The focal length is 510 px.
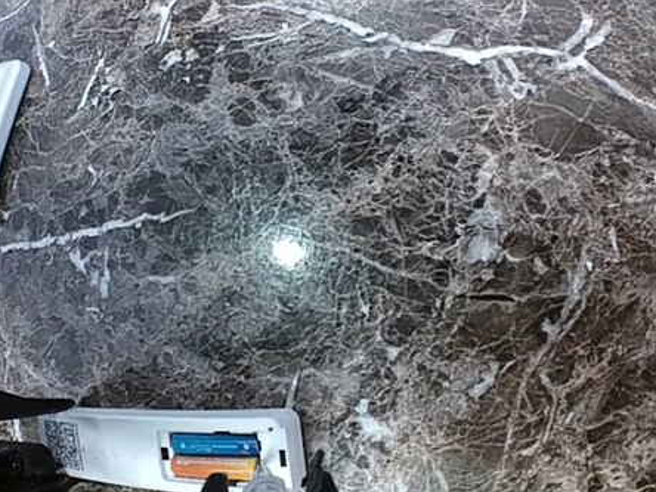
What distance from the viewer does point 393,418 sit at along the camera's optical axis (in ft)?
0.622

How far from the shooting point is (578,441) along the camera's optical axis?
162mm

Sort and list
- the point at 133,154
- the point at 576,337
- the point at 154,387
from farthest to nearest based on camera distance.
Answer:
the point at 133,154 > the point at 154,387 > the point at 576,337

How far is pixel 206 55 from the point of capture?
0.261 m

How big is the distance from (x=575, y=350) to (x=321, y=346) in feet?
0.331

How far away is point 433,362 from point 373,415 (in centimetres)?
3.2

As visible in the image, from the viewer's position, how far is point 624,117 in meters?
0.176

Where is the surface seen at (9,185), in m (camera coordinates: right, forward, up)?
(-0.230, 0.315, 0.044)

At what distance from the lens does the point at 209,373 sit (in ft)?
0.732

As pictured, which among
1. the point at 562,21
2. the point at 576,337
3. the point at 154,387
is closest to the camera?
the point at 576,337

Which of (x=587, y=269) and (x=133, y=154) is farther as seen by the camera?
(x=133, y=154)

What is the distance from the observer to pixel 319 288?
21.1cm

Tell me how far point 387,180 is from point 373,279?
0.041 meters

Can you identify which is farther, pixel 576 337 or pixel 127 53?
pixel 127 53

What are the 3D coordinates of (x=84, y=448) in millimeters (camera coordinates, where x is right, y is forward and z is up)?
(-118, 217, -102)

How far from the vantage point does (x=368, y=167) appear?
0.701 feet

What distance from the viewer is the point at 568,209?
179mm

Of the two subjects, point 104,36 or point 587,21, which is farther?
point 104,36

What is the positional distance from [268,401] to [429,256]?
91 millimetres

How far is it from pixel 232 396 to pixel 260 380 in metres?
0.016

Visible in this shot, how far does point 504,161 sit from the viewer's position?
0.192 meters

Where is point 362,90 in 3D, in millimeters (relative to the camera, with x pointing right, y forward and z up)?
(16, 221, 69)

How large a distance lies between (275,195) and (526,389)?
0.135 m
